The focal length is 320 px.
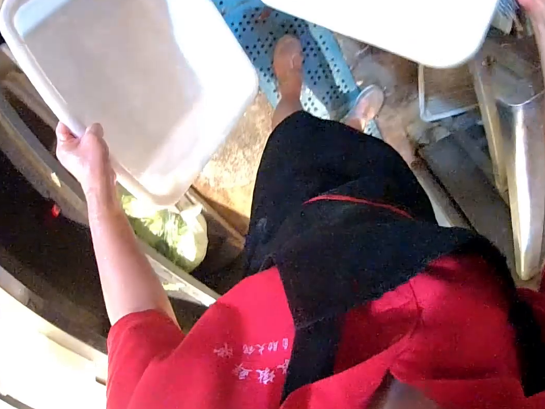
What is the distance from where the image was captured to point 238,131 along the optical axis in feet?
3.778

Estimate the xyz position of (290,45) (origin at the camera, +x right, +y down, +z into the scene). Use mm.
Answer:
(43, -487, 902)

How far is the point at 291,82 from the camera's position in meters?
0.952

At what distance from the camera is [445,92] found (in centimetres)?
97.5

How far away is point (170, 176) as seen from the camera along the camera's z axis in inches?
19.77

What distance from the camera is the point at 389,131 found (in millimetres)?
1118

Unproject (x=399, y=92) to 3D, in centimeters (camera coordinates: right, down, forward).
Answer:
(46.7, -41.4, 106.3)

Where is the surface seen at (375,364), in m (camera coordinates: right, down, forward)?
(0.049, 0.085, 0.145)

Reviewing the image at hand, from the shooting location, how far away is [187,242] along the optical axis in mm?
1052

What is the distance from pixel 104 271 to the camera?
34.0cm

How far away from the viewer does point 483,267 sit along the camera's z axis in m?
0.191

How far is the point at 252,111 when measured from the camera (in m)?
1.102
